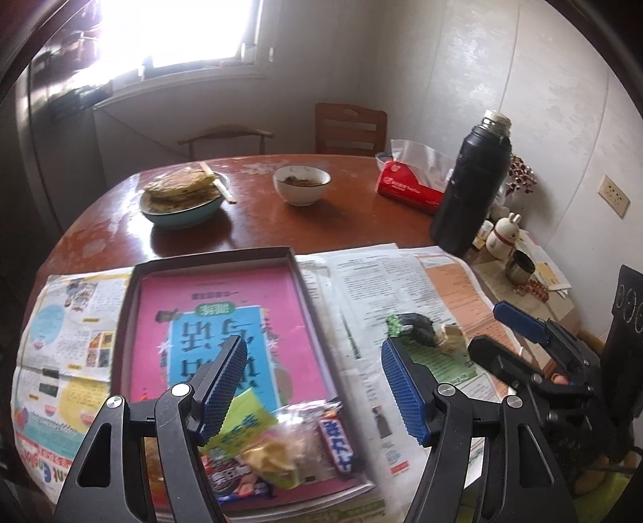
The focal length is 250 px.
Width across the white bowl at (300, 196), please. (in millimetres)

107 millimeters

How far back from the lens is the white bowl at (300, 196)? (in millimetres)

462 millimeters

